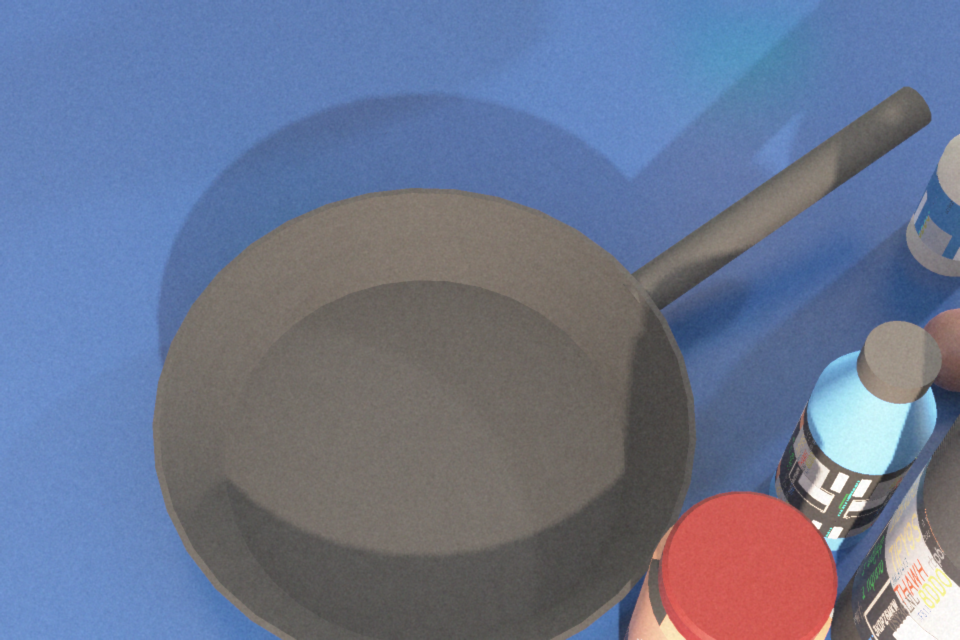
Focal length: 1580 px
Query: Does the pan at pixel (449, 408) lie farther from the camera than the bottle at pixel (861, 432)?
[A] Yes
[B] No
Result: A
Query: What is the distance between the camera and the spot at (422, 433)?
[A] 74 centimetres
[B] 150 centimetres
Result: A
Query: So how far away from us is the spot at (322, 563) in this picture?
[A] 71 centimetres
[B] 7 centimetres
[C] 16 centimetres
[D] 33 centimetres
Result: A
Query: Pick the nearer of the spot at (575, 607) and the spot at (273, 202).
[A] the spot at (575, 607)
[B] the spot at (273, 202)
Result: A
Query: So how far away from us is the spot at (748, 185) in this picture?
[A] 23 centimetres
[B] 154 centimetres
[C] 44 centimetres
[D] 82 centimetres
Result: D
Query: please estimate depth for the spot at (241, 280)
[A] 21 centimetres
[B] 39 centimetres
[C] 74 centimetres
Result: C
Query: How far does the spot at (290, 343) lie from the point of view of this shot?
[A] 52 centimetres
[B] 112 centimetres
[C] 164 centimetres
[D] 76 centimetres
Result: D
